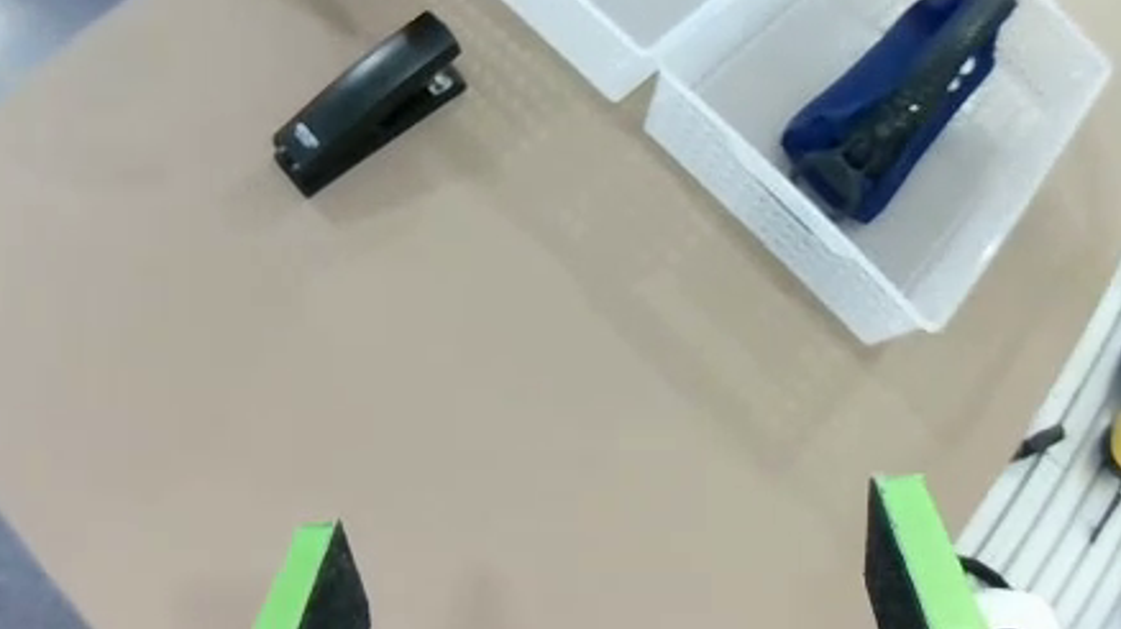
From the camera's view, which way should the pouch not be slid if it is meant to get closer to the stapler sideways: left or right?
Right.
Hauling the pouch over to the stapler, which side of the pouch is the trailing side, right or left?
Right.
